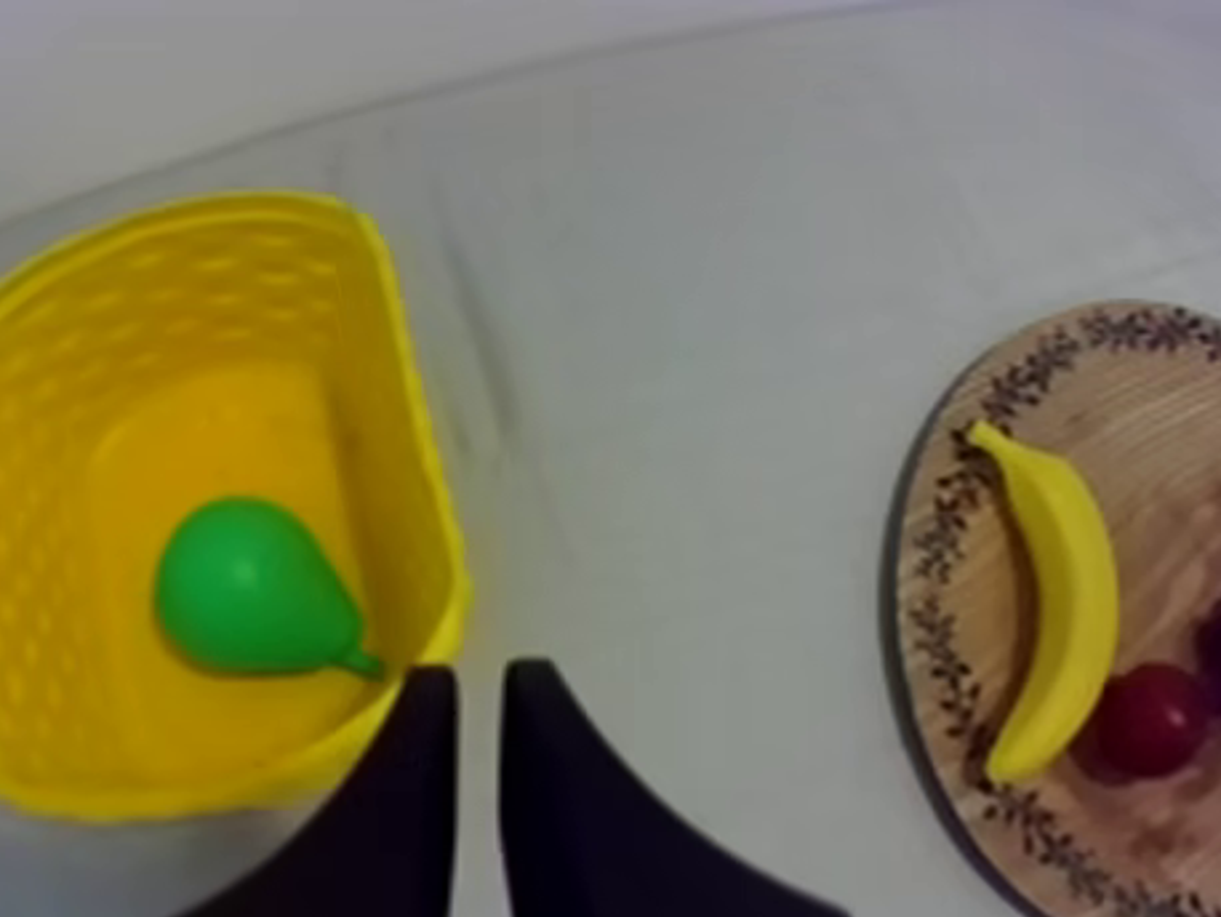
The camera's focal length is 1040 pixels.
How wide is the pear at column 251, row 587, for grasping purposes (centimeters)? Around 7.5 centimeters across.
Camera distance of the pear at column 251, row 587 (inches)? Looks like 15.1 inches.
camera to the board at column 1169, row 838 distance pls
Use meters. It's about 0.357 meters away.
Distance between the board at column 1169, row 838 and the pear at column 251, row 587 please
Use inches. I get 16.0 inches.
